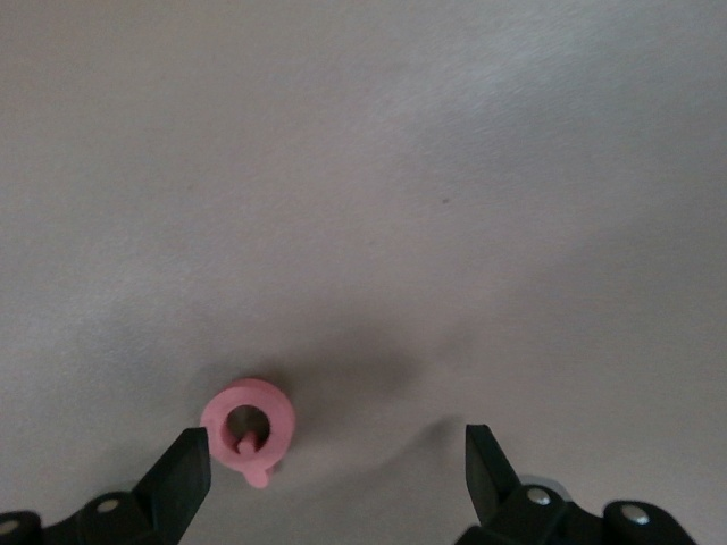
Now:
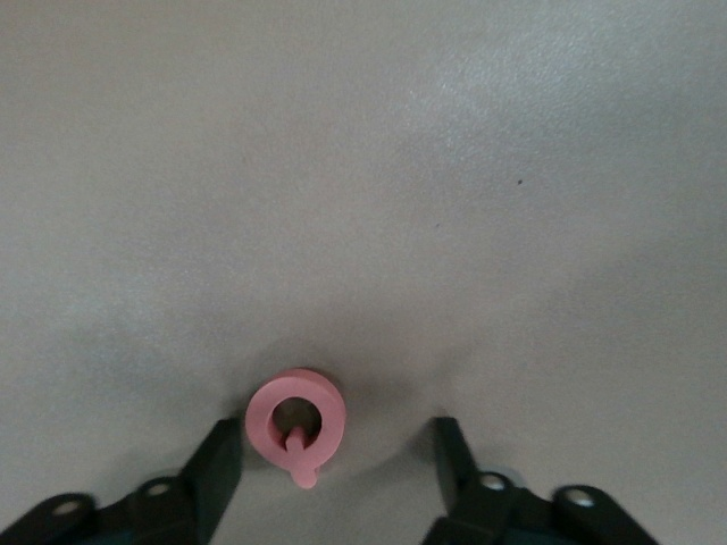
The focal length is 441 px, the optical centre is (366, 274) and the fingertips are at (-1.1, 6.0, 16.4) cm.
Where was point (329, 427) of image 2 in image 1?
[278, 432]
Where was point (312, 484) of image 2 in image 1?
[265, 484]
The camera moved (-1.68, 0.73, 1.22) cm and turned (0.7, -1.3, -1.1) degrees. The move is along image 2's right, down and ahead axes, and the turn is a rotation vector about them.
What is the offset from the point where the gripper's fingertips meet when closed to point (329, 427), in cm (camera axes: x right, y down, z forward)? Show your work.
Same point in image 1: (278, 432)
Lens distortion: small
Corrected for the turn = (278, 432) rotated by (-0.7, 1.3, 1.1) degrees = (285, 436)
Shift in x = 285 - 329 = -44 px
Pixels from centre = 285 - 366 = -81 px
Depth = (focal length · move right - pixels from centre · move ahead) / shift = (441 · (-1.68) - (-81) · 1.22) / (-44) = (-740.88 - (-98.82)) / (-44) = -642.06 / (-44) = 14.6 cm
Right of the camera = (x - centre x) · depth / focal length = (329 - 366) · 14.6 / 441 = -1.2 cm
Down from the camera = (y - centre y) · depth / focal length = (427 - 274) · 14.6 / 441 = 5.1 cm
Offset = (right, down, depth) - fingertips = (-1.2, 5.1, 14.6) - (-1.1, 6.0, 16.4) = (-0.1, -0.9, -1.8) cm
Would closing now pinch that exact spot? maybe
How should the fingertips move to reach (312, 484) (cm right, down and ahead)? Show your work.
Same point in image 1: (265, 484)
Lens distortion: small
Corrected for the turn = (265, 484) rotated by (-0.7, 1.3, 1.1) degrees = (271, 488)
Shift in x = 271 - 312 = -41 px
Pixels from centre = 271 - 366 = -95 px
Depth = (focal length · move right - pixels from centre · move ahead) / shift = (441 · (-1.68) - (-95) · 1.22) / (-41) = (-740.88 - (-115.9)) / (-41) = -624.98 / (-41) = 15.2 cm
Right of the camera = (x - centre x) · depth / focal length = (312 - 366) · 15.2 / 441 = -1.9 cm
Down from the camera = (y - centre y) · depth / focal length = (484 - 274) · 15.2 / 441 = 7.2 cm
Offset = (right, down, depth) - fingertips = (-1.9, 7.2, 15.2) - (-1.1, 6.0, 16.4) = (-0.8, 1.2, -1.2) cm
Would closing now pinch that exact spot? maybe
